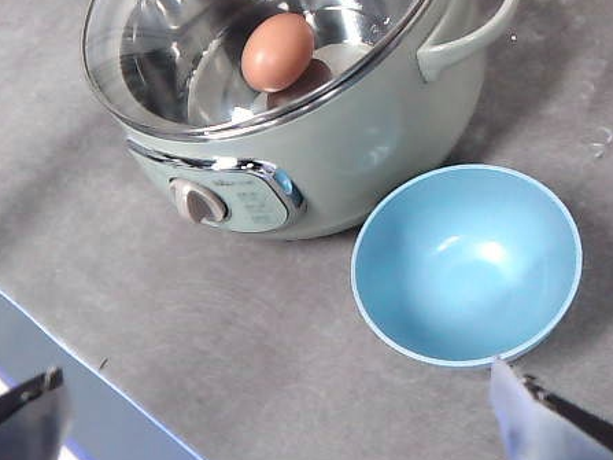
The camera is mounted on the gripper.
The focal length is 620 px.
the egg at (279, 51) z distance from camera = 42.0 cm
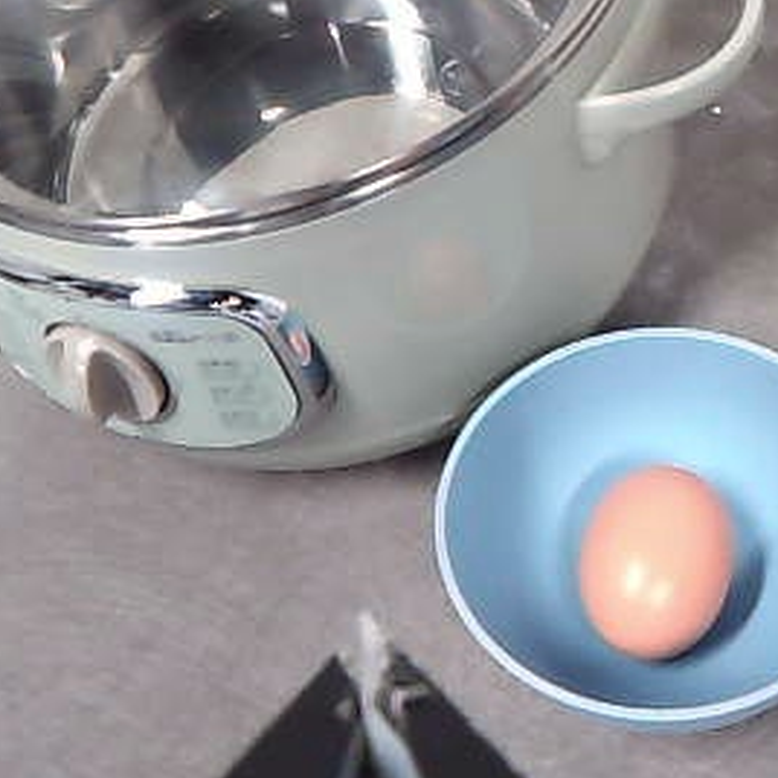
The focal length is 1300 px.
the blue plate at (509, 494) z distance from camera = 39.5 cm
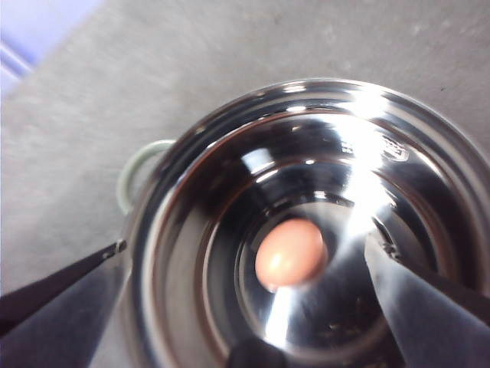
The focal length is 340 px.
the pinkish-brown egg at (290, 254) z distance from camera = 25.4 cm
